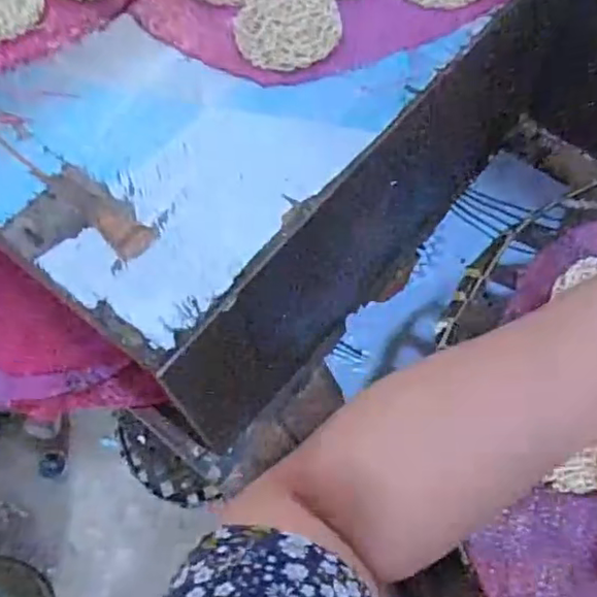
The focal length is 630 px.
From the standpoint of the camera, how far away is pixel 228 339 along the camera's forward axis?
588 mm

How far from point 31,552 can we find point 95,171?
3.695ft

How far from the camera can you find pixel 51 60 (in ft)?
1.614

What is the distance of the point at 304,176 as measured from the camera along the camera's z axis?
1.418ft

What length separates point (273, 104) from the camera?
461mm

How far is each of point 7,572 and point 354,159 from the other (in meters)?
1.174

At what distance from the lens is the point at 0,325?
0.663m

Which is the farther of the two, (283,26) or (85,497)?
(85,497)

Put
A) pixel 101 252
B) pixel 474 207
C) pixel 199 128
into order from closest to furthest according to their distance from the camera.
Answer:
pixel 101 252
pixel 199 128
pixel 474 207

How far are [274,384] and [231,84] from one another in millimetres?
277

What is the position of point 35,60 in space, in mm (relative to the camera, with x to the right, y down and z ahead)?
(-198, -179, 491)

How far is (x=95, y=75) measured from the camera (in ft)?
1.589

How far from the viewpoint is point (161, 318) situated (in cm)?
38.8

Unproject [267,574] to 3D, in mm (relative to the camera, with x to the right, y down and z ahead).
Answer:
(-11, 102, 227)

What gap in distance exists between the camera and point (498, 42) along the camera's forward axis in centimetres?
67.7

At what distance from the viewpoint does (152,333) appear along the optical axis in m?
0.385

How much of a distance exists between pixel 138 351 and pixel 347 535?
0.185 metres

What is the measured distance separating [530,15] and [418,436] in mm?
566

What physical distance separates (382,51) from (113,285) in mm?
264

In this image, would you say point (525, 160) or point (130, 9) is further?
point (525, 160)

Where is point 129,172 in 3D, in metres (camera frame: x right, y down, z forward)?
(-0.116, -0.086, 0.441)

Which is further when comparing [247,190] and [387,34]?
[387,34]

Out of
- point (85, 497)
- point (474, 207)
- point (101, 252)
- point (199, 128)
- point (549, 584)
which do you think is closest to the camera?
point (549, 584)
